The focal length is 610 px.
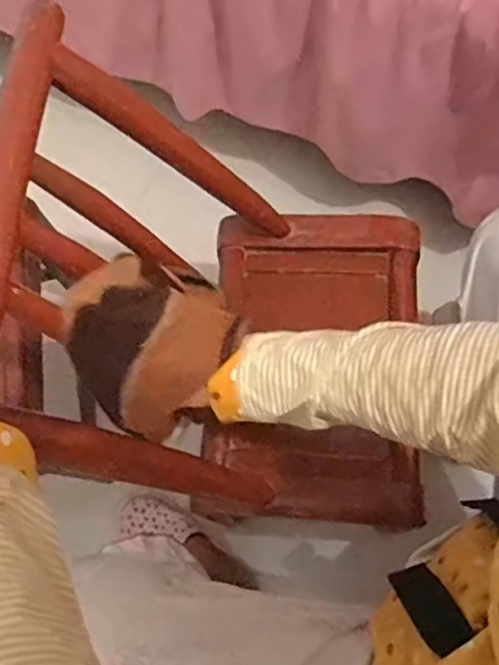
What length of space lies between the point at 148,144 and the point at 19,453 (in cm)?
34.8

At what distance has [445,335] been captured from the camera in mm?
406

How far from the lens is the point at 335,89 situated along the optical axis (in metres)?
0.870

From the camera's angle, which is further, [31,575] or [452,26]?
[452,26]

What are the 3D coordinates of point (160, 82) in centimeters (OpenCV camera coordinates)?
(-14.6, -40.8, 100.7)

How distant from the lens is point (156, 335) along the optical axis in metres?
0.471

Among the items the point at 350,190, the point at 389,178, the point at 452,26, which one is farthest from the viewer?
the point at 350,190

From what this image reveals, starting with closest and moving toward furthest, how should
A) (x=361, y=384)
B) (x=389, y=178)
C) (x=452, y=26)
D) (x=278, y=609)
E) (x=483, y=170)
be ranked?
(x=361, y=384) → (x=278, y=609) → (x=452, y=26) → (x=483, y=170) → (x=389, y=178)

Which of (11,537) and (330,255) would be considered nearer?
(11,537)

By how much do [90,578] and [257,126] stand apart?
76.2cm

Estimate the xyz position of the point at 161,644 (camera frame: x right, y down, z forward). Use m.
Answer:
(-0.069, 0.242, 0.480)

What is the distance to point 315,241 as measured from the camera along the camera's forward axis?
777 millimetres

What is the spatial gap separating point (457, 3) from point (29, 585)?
0.716m

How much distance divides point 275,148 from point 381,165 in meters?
0.205

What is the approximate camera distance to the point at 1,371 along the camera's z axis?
0.738 m

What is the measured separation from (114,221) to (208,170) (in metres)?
0.135

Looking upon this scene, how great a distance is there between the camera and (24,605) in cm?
30.0

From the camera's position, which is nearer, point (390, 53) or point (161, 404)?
point (161, 404)

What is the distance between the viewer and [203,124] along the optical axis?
1.047 metres

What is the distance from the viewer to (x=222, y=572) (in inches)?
33.06

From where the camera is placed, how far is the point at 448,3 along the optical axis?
69.5 cm

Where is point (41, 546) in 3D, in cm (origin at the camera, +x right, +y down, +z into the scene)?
(-11.8, 12.2, 35.3)

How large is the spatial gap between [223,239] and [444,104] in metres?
0.345
